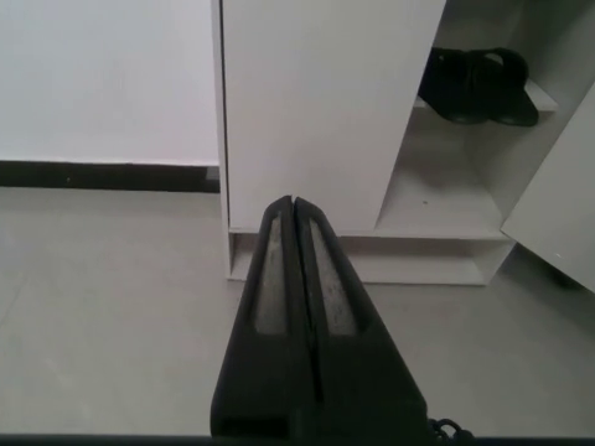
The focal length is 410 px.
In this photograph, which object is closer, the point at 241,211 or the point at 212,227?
the point at 241,211

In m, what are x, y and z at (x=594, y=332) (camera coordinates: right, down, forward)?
(0.539, 0.201, 0.793)

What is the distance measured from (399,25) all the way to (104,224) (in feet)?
2.234

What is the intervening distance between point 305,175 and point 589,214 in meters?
0.411

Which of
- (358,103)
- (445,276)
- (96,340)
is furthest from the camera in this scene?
(445,276)

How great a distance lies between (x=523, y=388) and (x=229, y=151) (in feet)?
2.003

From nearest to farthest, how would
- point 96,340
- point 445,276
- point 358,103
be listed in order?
point 358,103, point 96,340, point 445,276

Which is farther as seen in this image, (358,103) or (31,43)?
(31,43)

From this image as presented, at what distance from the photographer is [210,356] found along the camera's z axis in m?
0.670

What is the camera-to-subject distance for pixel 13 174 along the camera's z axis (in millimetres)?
872

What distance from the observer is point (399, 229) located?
2.387 ft

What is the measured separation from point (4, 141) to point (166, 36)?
44.1 cm

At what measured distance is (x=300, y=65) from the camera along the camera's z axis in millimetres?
494

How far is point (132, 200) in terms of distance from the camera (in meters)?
0.897

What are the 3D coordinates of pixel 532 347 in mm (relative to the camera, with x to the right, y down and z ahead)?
(413, 221, 759)

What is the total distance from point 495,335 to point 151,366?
1.980ft

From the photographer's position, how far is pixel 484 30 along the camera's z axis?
761 mm

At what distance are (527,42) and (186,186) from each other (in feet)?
2.314

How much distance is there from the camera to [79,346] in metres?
0.656

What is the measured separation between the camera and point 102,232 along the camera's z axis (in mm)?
829

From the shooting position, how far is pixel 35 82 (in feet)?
2.470

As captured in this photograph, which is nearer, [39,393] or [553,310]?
[39,393]

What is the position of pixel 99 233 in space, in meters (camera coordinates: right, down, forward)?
(-0.415, 0.022, 0.826)
